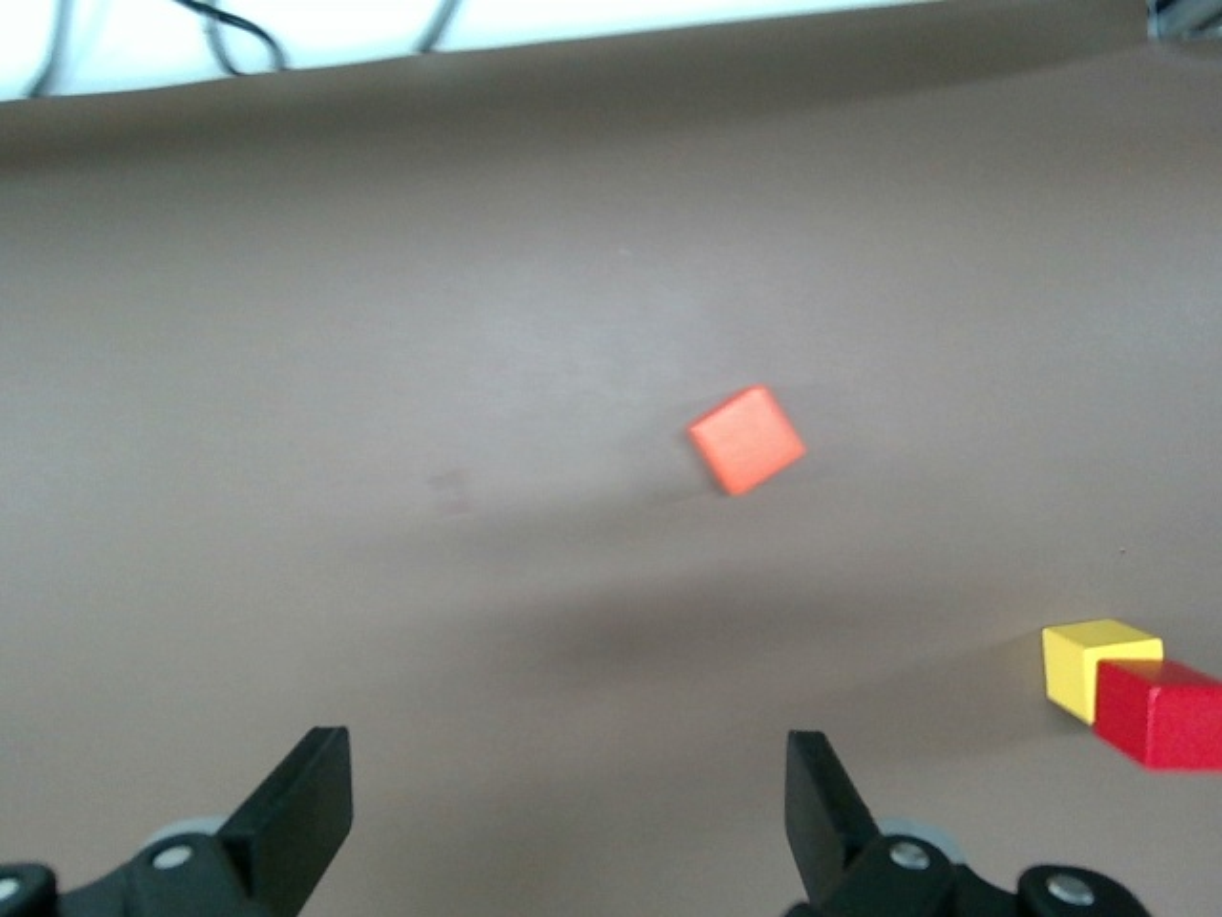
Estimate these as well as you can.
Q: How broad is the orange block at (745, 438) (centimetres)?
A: 5.3 cm
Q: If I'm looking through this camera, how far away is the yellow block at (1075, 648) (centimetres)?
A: 47.0 cm
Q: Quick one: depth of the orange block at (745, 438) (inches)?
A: 17.4 in
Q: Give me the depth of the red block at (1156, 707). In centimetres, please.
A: 40.7 cm
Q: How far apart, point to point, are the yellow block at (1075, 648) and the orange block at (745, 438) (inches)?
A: 10.1 in
